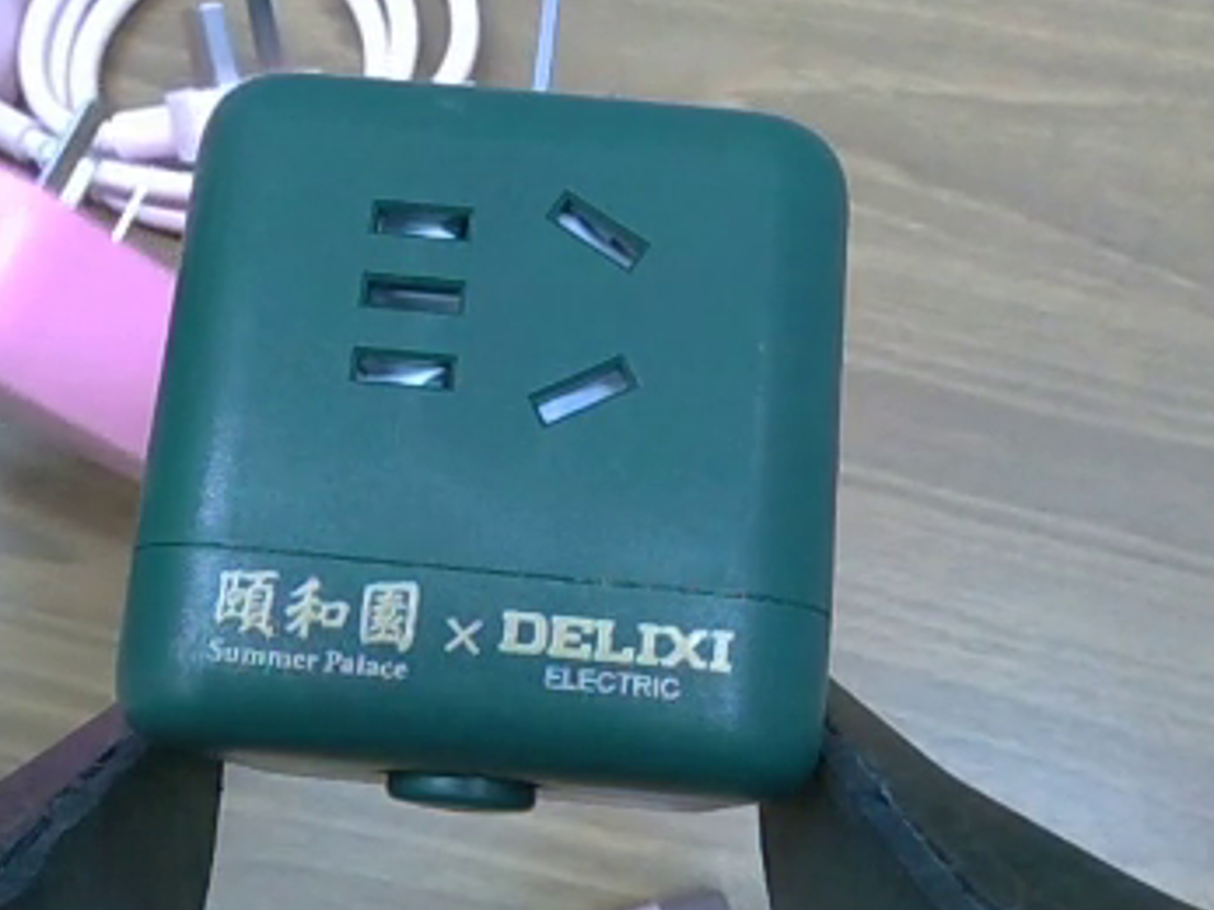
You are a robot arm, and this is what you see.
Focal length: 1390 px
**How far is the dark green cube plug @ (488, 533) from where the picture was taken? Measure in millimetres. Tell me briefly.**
The estimated depth of the dark green cube plug @ (488, 533) from the camera is 109 millimetres.

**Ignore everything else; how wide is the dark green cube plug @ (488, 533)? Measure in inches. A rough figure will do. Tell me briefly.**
The dark green cube plug @ (488, 533) is roughly 2 inches across.

